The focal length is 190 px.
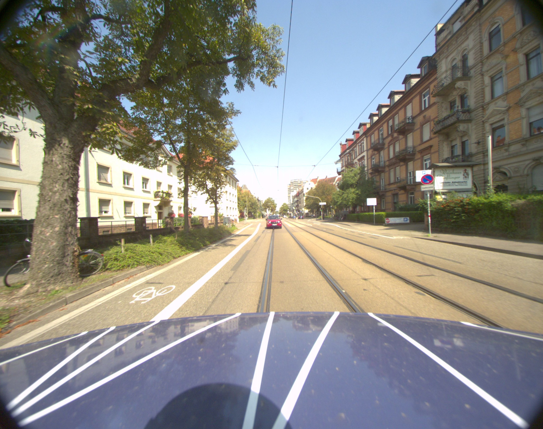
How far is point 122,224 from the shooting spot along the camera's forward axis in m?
18.9

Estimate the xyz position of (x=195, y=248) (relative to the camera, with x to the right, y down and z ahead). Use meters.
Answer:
(-3.84, 1.61, 9.57)

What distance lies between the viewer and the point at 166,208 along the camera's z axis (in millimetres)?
26493

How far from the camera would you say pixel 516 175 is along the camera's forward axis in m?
13.3

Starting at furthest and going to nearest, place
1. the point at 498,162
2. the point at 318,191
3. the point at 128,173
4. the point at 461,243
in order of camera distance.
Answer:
the point at 318,191 → the point at 128,173 → the point at 498,162 → the point at 461,243

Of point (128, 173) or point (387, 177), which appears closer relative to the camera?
point (128, 173)

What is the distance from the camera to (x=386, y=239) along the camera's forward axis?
11756 millimetres

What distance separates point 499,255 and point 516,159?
11963 mm

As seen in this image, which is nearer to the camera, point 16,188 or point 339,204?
point 16,188

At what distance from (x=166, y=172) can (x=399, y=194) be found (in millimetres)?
32305

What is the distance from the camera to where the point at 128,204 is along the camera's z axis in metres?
19.9

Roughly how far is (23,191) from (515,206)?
86.4ft

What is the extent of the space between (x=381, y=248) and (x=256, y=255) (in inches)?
235

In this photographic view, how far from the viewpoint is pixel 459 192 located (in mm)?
13079

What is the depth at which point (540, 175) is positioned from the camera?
1225 centimetres

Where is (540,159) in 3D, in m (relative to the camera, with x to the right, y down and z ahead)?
(16.92, -3.61, 12.05)

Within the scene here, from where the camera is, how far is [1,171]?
10619 mm

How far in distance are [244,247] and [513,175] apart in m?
19.3

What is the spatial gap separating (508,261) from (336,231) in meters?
11.6

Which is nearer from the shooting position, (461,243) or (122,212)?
(461,243)

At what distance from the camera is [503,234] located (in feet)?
29.8

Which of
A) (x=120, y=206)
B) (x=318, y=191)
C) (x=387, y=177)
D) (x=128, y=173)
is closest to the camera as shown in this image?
(x=120, y=206)

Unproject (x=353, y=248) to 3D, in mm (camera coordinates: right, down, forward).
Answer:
(3945, 1550, 9278)
